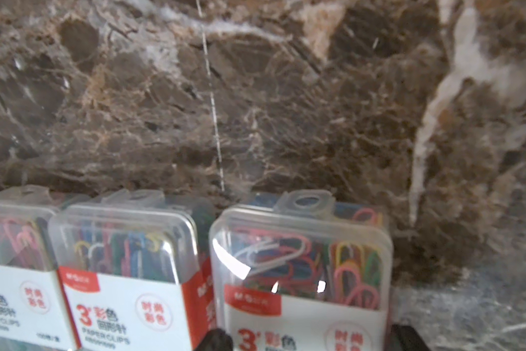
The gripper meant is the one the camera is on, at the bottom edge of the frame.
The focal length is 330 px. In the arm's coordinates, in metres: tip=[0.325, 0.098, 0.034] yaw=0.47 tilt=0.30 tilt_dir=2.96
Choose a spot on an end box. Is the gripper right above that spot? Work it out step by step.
End box: at (302, 297)
Where the gripper would land: (311, 345)
Gap right in the picture ~ -0.003 m
Gap up in the picture ~ 0.015 m
Picture right, in the arm's axes = (cos(yaw), sin(yaw)) = (cos(0.47), sin(0.47)) = (0.892, 0.453)
Picture up, in the arm's axes = (-sin(yaw), cos(yaw)) = (-0.453, 0.892)
Move = gap right * picture right + gap up * picture up = -0.003 * (0.892, 0.453) + 0.015 * (-0.453, 0.892) = (-0.009, 0.012) m
New position = tip + move = (0.325, 0.098) + (-0.009, 0.012) = (0.316, 0.110) m
Length of the move = sqrt((-0.009)**2 + 0.012**2) = 0.015 m
Lined up (within 0.02 m)? 0.015 < 0.02, so yes
